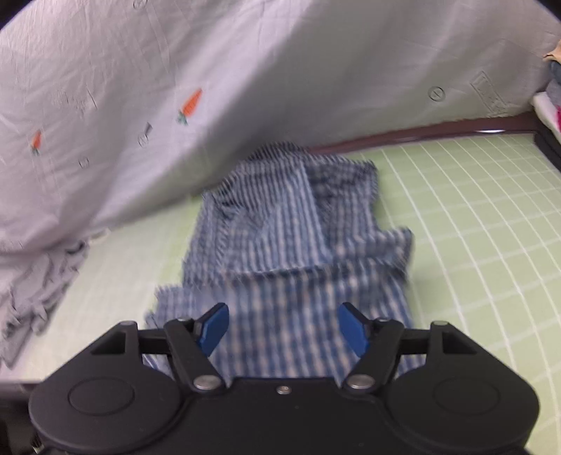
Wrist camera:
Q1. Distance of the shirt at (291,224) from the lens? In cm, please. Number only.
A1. 26.7

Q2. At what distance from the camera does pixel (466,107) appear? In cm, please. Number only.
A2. 33.7

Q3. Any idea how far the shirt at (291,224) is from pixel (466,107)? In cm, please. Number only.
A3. 39.5

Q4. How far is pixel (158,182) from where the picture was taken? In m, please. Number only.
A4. 0.455

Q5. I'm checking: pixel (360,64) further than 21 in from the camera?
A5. no

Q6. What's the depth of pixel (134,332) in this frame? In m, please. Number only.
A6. 0.077

